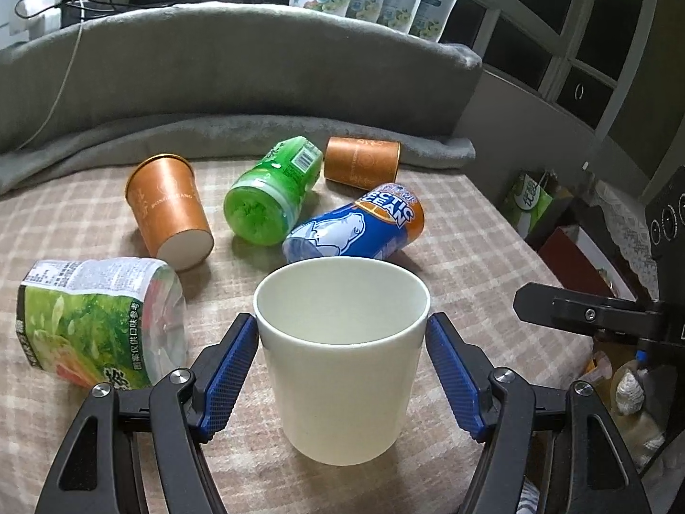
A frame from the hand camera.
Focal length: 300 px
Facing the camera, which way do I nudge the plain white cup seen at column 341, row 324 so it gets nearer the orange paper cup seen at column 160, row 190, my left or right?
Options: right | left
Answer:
right
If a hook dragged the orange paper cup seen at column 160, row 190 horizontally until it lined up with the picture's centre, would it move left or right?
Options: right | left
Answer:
right
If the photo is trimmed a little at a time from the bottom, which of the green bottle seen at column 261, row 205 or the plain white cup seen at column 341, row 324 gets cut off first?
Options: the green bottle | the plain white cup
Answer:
the plain white cup
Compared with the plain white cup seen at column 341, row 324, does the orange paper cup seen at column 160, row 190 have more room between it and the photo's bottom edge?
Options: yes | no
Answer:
yes
